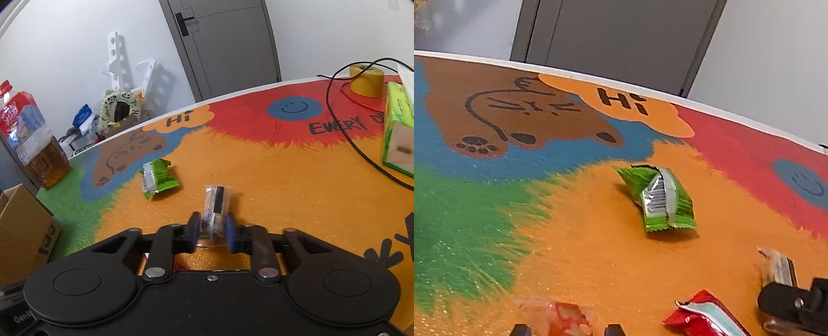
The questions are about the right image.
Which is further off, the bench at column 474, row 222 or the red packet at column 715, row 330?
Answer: bench
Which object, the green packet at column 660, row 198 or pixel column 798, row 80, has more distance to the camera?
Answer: pixel column 798, row 80
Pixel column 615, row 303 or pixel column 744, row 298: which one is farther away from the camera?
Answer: pixel column 744, row 298
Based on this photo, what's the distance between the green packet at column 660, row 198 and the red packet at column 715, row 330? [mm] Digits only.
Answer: 92
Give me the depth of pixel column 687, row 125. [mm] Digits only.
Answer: 432
